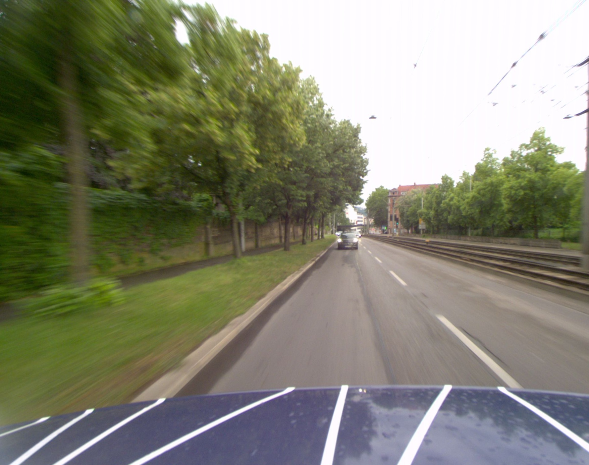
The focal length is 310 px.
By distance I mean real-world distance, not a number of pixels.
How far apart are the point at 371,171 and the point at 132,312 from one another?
56.3 ft

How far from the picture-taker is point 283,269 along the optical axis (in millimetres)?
11717

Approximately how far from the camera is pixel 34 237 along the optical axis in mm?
8143

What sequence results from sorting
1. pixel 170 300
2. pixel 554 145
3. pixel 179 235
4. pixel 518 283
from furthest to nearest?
pixel 554 145, pixel 179 235, pixel 518 283, pixel 170 300

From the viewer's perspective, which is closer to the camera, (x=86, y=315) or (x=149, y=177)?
(x=86, y=315)

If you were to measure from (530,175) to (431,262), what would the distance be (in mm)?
22583

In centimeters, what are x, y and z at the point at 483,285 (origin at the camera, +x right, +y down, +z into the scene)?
(546, 153, 797)

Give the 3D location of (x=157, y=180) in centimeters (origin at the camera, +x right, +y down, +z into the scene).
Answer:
(-548, -216, 1386)

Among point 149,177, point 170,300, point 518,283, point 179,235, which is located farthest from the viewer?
point 179,235

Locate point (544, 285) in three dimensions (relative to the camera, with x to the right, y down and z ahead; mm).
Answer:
(7036, 1493, 7465)

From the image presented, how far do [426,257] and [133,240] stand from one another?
1389cm

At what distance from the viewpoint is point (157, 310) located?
5.94m

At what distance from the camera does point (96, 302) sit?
18.3 feet

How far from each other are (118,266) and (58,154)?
21.3ft

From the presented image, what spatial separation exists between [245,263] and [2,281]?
25.4 ft

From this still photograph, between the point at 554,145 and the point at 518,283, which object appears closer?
the point at 518,283

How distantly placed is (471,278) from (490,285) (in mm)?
1346

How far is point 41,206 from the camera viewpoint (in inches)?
325

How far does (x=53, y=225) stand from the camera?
28.0 ft

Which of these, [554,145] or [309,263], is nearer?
[309,263]

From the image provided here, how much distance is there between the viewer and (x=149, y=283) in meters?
10.1

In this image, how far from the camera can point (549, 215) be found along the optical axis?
87.6 feet

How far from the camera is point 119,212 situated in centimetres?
1091
